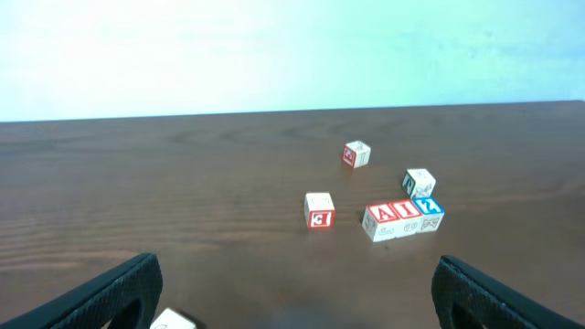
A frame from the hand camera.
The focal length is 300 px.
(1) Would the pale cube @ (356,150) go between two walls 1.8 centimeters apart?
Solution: no
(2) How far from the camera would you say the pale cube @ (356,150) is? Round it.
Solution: 45 centimeters
